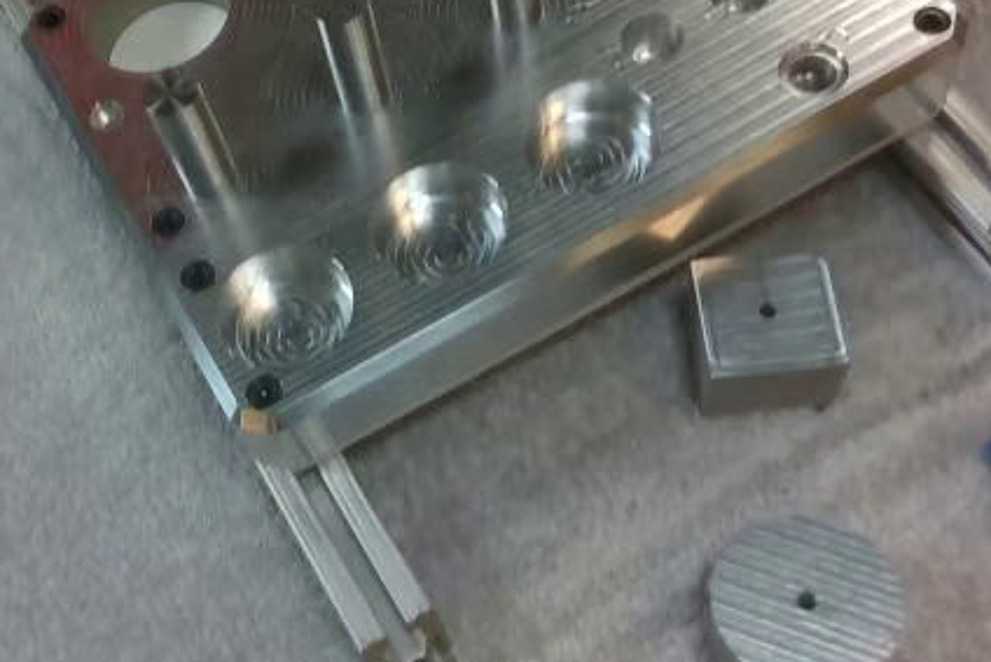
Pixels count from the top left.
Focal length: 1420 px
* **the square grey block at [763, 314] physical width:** 4.2 cm.
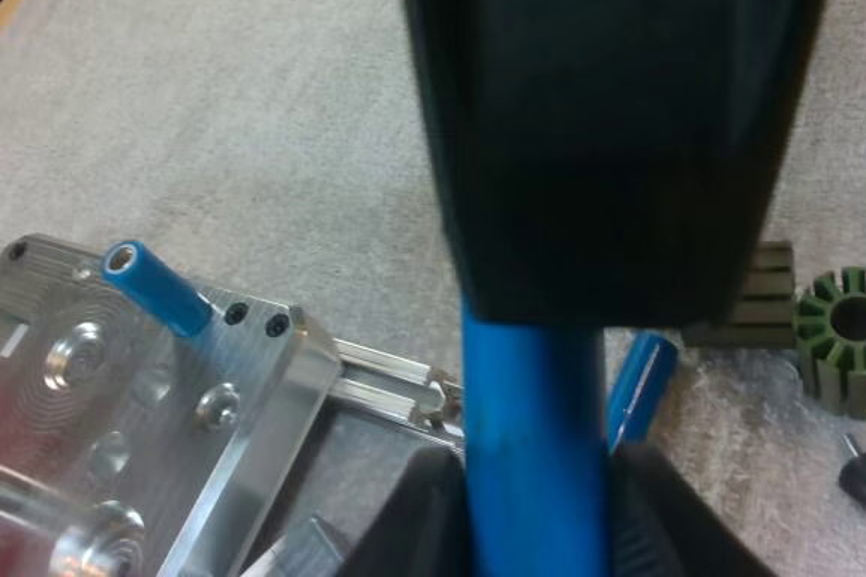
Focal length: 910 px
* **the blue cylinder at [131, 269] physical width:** 1.8 cm.
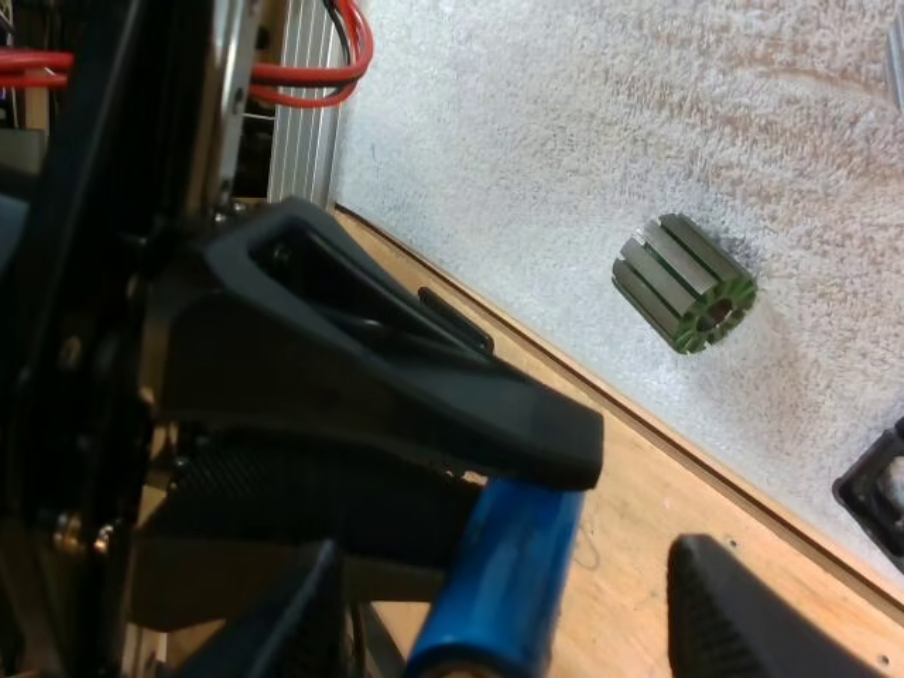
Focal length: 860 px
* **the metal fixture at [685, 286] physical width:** 3.7 cm.
